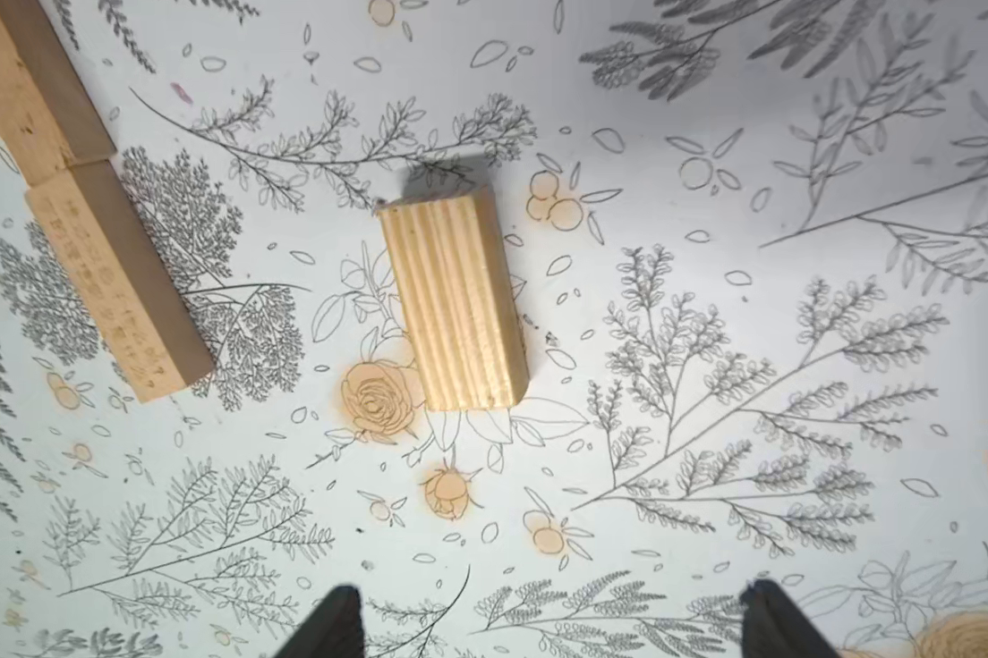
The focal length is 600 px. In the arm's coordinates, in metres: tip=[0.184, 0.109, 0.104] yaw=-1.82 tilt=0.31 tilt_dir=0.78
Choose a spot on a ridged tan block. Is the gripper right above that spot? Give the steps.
Ridged tan block: pixel (455, 301)
Spot straight below the gripper: (631, 361)
Error right in the picture ~ -0.051 m
Error up in the picture ~ 0.017 m
Picture right, in the arm's axes = (cos(yaw), sin(yaw)) = (cos(-1.82), sin(-1.82)) = (-0.247, -0.969)
Picture up, in the arm's axes = (-sin(yaw), cos(yaw)) = (0.969, -0.247)
Move = error right * picture right + error up * picture up = -0.051 * (-0.247, -0.969) + 0.017 * (0.969, -0.247) = (0.029, 0.045) m
Target = tip + move = (0.184, 0.109) + (0.029, 0.045) = (0.213, 0.154) m
Length of the move = sqrt(0.029**2 + 0.045**2) = 0.054 m
Lined up (within 0.02 m)? 0.054 >= 0.02, so no
